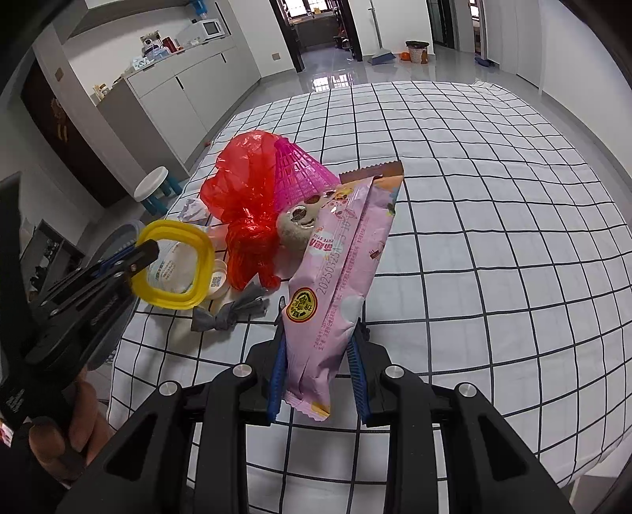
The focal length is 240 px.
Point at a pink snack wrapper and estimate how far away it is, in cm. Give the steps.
Pixel: (332, 280)
Edge pixels: (294, 276), (364, 299)
Apparent size = √((364 - 294)² + (299 - 276)²) = 74 px
Physical size ≈ 3.2 cm
Distance from the camera = focal length × physical size / apparent size = 240 × 3.2 / 74 = 10.4 cm
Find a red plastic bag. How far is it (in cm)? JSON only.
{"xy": [240, 195], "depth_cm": 19.9}
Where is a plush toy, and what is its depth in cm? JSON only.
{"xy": [295, 223], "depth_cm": 18.7}
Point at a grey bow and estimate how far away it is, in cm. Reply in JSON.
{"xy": [249, 302], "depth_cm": 19.3}
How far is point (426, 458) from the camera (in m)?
0.041
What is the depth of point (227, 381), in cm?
7.0
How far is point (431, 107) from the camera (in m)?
0.318
